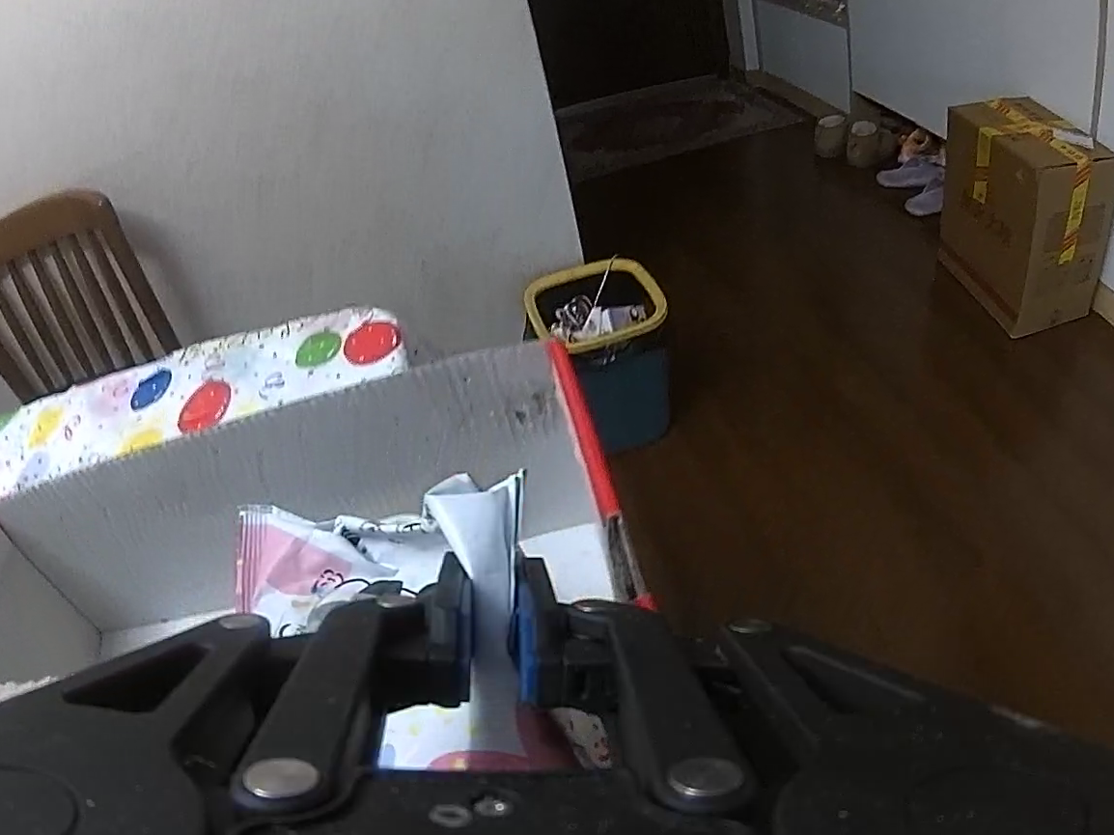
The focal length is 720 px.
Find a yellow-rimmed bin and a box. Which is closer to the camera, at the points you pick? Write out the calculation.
Yellow-rimmed bin: pixel (621, 366), depth ≈ 115.2 cm
Box: pixel (1029, 200), depth ≈ 104.6 cm
Depths: 104.6 < 115.2
Closer to the camera: box
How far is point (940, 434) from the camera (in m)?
1.13
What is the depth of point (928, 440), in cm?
112.9
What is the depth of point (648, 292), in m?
1.17
